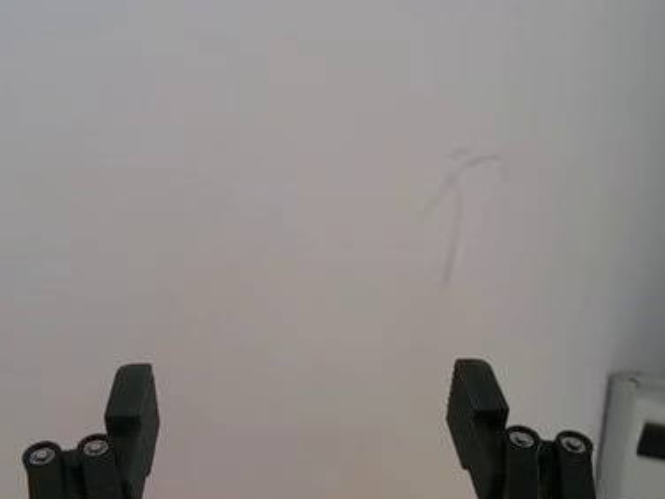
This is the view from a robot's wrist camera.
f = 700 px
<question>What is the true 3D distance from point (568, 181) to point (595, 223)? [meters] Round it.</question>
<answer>0.09 m.</answer>
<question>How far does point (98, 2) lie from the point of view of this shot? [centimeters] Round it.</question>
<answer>43 cm.</answer>
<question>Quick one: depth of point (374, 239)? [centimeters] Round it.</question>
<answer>63 cm.</answer>
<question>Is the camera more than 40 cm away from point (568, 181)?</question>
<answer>Yes.</answer>
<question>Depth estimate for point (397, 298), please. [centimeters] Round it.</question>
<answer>65 cm.</answer>
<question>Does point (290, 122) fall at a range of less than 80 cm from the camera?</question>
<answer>Yes.</answer>
